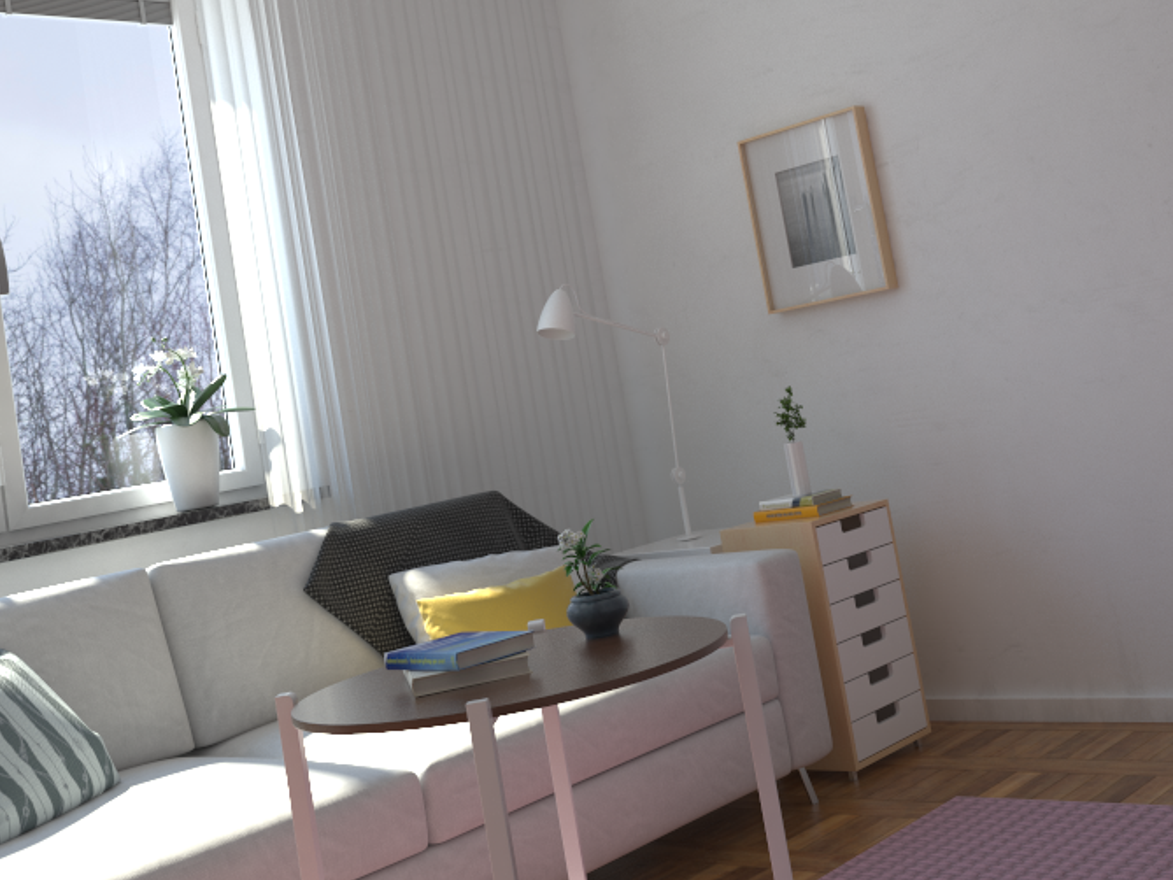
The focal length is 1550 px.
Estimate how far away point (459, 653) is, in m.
2.15
